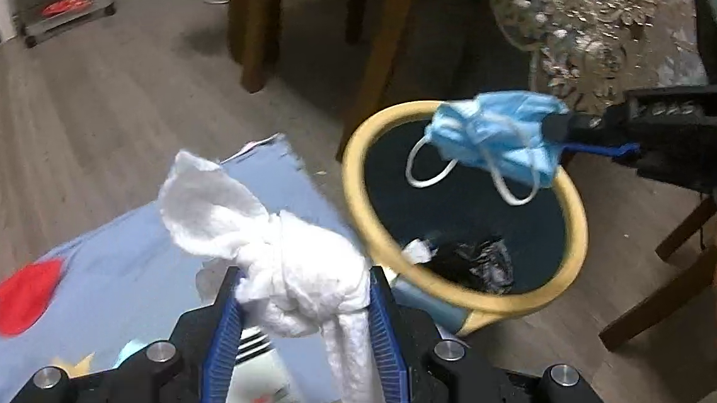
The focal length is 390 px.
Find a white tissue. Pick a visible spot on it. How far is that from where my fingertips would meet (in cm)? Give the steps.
Where the fingertips would meet: at (305, 287), depth ≈ 13.1 cm
White tissue: at (305, 281), depth ≈ 11.0 cm
Ahead = object depth - fingertip depth = 11.0 - 13.1 = -2.1 cm
Right of the fingertips ≈ 0.0 cm
Down from the fingertips ≈ -0.7 cm
Straight-line distance = √(ahead² + right² + down²) = √((-2.1)² + 0.0² + (-0.7)²) = 2.2 cm
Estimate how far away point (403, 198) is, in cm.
51.7
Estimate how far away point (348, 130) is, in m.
0.69
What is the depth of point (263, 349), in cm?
23.7
